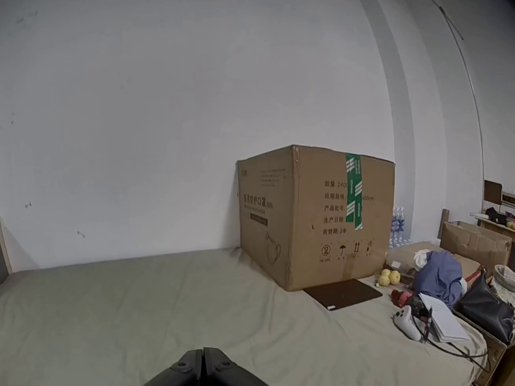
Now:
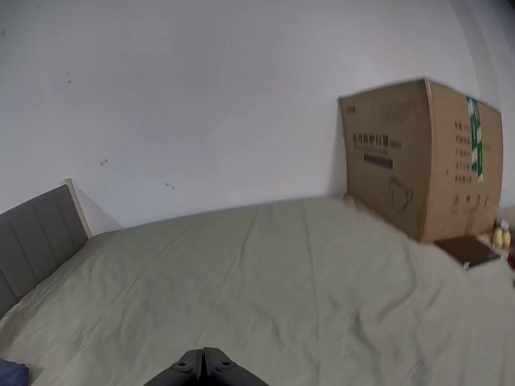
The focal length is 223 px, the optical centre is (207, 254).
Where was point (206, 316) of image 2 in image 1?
[79, 346]
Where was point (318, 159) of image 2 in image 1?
[213, 216]
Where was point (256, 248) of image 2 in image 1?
[134, 295]
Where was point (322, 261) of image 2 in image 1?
[183, 307]
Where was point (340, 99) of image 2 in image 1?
[237, 163]
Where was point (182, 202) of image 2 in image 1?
[90, 250]
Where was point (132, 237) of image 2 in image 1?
[44, 277]
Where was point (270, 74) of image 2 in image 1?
[176, 139]
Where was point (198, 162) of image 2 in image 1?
[106, 215]
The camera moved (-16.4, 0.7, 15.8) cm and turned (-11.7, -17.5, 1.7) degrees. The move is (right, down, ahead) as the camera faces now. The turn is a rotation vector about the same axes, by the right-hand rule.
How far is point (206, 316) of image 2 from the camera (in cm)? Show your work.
Match in image 1: (79, 346)
Lens distortion: too large to triangulate
Depth by eye ≈ 47.0 cm
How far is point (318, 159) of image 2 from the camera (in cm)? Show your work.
Match in image 1: (213, 216)
Lens distortion: too large to triangulate
Depth by eye ≈ 95.8 cm
